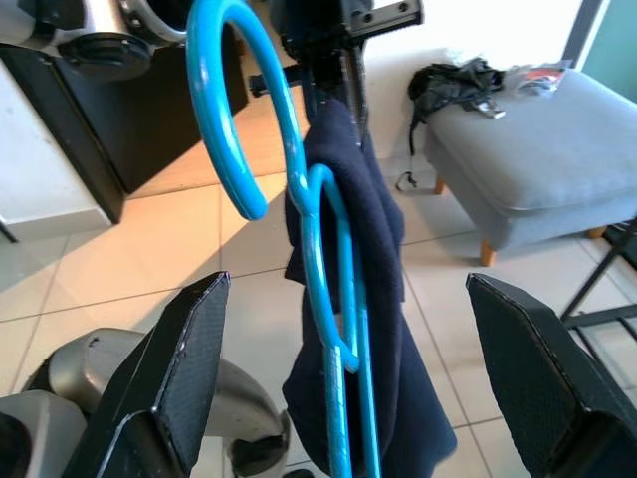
Between the surface at column 516, row 65 and the surface at column 573, row 308, the one that lies farther from the camera is the surface at column 516, row 65.
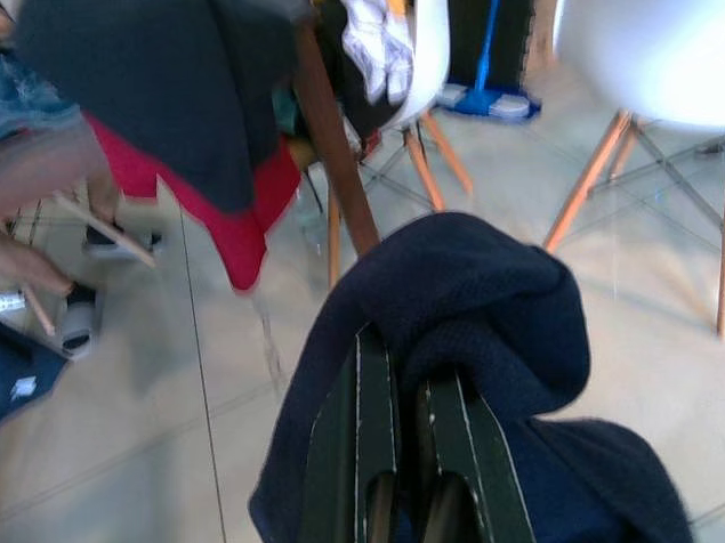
Between the surface at column 383, row 484 and the surface at column 467, row 289, the one that lies farther from the camera is the surface at column 467, row 289.
